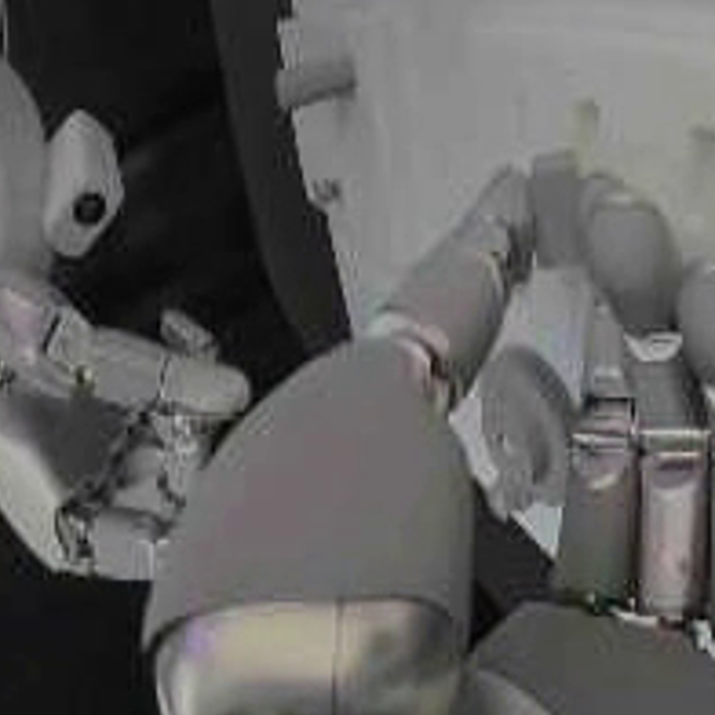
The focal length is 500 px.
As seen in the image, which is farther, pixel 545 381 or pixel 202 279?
pixel 202 279

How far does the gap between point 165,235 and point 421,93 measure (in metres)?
1.03

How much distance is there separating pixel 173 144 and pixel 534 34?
1073 millimetres

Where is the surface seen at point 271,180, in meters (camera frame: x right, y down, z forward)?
(-0.089, -0.136, 0.494)

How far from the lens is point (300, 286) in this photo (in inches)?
20.66

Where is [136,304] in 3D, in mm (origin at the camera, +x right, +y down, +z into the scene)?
(-507, -89, 1129)

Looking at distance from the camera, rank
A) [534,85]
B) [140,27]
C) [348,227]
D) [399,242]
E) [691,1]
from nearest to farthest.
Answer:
1. [691,1]
2. [534,85]
3. [399,242]
4. [348,227]
5. [140,27]

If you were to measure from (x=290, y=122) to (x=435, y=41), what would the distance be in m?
0.24

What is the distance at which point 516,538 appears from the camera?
0.30 metres

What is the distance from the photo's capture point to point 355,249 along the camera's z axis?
0.32 m

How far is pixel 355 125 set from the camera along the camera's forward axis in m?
0.25

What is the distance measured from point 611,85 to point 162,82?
109.8 centimetres

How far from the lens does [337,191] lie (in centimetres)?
30.1

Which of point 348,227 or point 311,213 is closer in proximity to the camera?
point 348,227

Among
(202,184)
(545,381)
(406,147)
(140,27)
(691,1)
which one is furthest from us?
(202,184)

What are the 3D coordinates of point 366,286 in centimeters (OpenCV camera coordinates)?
(0.6, -3.8, 33.9)

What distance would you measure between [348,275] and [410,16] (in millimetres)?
193

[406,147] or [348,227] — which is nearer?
[406,147]

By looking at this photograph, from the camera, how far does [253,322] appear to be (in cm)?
121.3

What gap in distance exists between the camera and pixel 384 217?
262 mm

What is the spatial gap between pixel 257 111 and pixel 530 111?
385 millimetres

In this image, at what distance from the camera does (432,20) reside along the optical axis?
0.574ft

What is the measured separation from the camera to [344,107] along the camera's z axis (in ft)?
0.84
